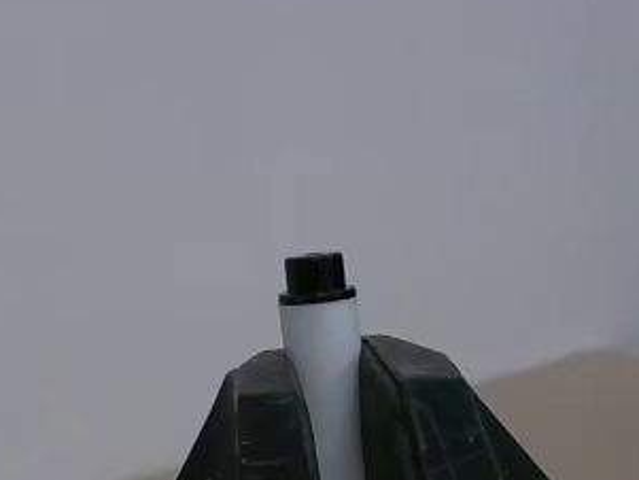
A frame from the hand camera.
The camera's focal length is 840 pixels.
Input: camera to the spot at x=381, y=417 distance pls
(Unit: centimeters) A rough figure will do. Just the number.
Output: 8
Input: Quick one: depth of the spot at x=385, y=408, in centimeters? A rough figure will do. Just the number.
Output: 8
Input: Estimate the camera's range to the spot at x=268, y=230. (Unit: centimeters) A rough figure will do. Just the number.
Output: 59
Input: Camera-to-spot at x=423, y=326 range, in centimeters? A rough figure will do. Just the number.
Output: 68
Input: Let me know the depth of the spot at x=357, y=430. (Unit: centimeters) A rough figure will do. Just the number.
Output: 9
